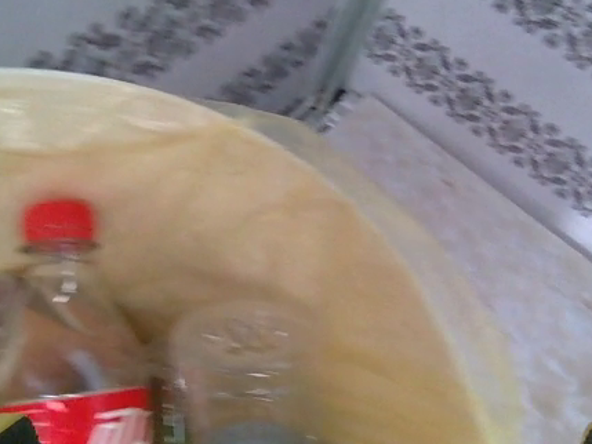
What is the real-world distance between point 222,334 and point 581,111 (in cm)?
47.8

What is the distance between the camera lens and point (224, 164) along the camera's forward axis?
0.688 ft

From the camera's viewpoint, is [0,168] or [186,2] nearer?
[0,168]

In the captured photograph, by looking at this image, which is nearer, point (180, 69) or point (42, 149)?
point (42, 149)

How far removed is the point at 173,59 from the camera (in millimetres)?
381

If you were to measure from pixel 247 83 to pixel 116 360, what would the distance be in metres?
0.36

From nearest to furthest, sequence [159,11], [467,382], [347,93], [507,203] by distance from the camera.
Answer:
1. [467,382]
2. [159,11]
3. [507,203]
4. [347,93]

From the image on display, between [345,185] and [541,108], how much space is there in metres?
0.46

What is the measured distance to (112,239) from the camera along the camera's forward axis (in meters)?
0.25

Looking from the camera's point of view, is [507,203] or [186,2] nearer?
[186,2]

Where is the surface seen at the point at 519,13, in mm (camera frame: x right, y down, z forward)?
(216, -202, 528)

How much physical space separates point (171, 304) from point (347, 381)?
0.11m

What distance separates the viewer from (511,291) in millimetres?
577

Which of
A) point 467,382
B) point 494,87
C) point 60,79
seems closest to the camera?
point 467,382

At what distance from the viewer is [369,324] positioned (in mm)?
203

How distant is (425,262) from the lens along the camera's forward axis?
18.9 centimetres

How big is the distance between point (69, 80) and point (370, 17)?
0.49 metres

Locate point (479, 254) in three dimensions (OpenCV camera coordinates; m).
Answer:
(0.202, 0.036, 0.592)

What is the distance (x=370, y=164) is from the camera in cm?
61.8

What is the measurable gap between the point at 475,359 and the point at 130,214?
15.5 centimetres

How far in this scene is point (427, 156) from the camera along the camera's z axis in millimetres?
649

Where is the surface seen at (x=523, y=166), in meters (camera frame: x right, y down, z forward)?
(0.263, -0.064, 0.624)

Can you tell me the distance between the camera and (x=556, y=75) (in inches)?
21.39
